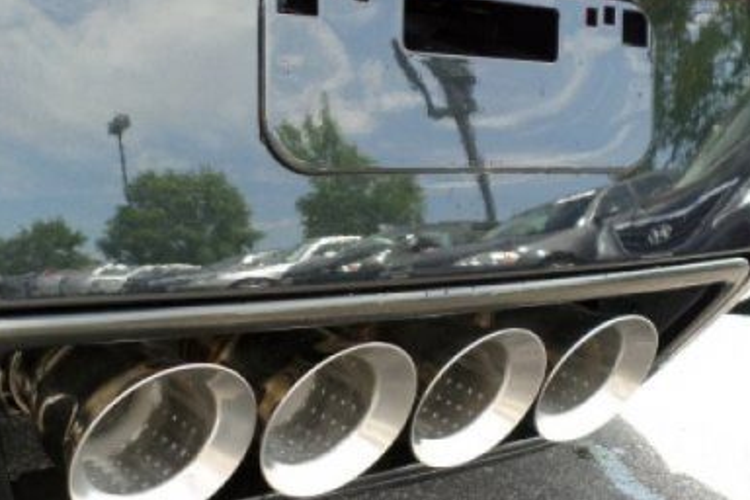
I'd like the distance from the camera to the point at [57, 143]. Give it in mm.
760 millimetres
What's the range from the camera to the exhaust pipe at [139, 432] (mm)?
923 millimetres
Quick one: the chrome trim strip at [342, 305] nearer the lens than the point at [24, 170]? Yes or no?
no
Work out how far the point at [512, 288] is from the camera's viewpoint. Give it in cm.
96 centimetres
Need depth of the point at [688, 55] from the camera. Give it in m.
0.99 metres
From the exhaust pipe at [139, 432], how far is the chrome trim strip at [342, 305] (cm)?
17 centimetres
